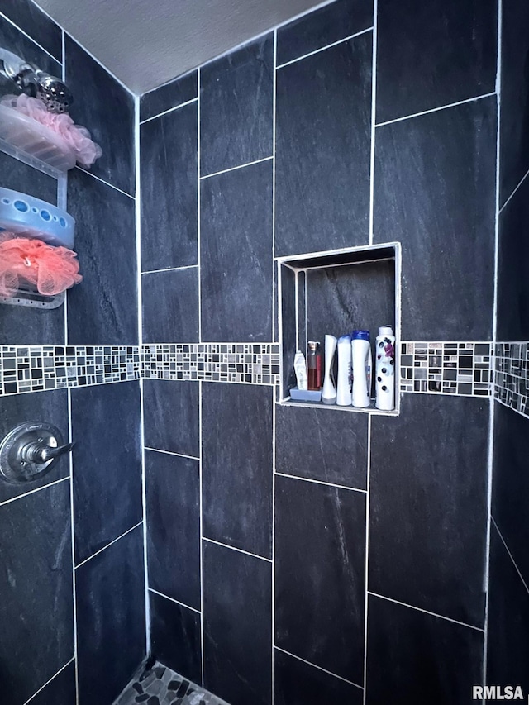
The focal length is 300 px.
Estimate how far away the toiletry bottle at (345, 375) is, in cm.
83.9
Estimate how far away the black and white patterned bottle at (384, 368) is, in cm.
78.1
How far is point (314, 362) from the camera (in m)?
0.931
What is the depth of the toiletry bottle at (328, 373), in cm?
88.1
